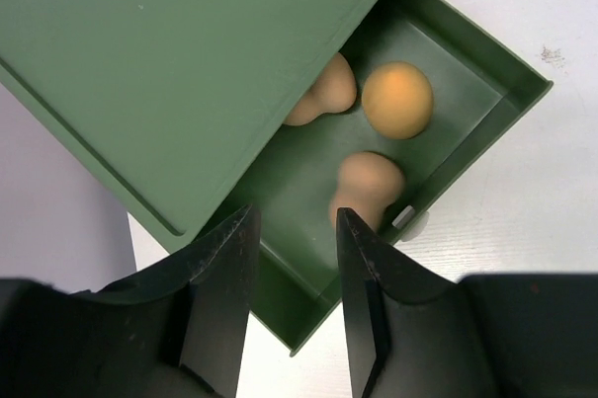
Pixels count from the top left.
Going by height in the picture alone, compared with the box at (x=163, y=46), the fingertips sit lower.
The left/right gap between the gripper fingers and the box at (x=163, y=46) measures 7.2 cm left.
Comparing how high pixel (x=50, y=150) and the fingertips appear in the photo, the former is higher.
